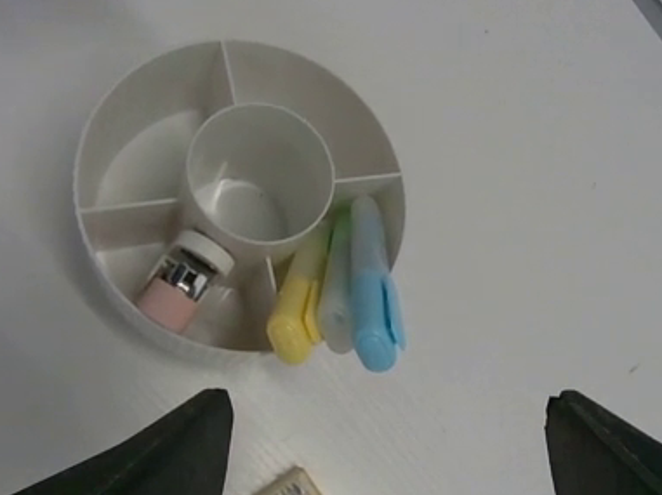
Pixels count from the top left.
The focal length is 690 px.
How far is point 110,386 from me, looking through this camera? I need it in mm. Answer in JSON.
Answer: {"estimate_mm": 364}
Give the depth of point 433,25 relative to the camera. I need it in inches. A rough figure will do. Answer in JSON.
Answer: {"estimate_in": 19}
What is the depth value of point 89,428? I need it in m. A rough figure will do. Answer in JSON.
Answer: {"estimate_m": 0.36}
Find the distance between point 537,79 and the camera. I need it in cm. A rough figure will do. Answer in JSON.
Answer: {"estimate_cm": 49}
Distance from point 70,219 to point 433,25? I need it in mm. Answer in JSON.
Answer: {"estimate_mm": 268}
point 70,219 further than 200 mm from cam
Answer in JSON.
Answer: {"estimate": true}
